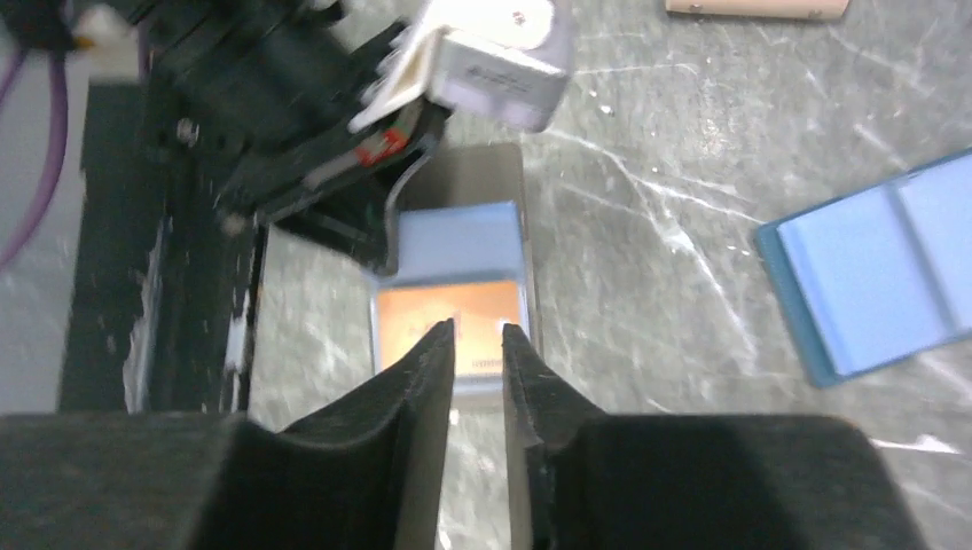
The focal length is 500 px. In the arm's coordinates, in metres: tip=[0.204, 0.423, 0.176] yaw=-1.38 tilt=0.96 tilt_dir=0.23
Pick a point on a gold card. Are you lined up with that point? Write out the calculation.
Gold card: pixel (480, 304)
Where the gripper would land, going straight down: (499, 327)
Error right in the picture ≈ -0.011 m
Error up in the picture ≈ 0.013 m
Picture right, in the arm's axes = (cos(yaw), sin(yaw)) = (cos(-1.38), sin(-1.38)) = (0.190, -0.982)
Picture up, in the arm's axes = (-sin(yaw), cos(yaw)) = (0.982, 0.190)
Move = error right · picture right + error up · picture up = -0.011 · (0.190, -0.982) + 0.013 · (0.982, 0.190) = (0.011, 0.013) m
Target = tip + move = (0.204, 0.423) + (0.011, 0.013) = (0.215, 0.436) m
Distance to move = √(0.011² + 0.013²) = 0.017 m
Lined up (within 0.02 m)? 0.017 < 0.02, so yes
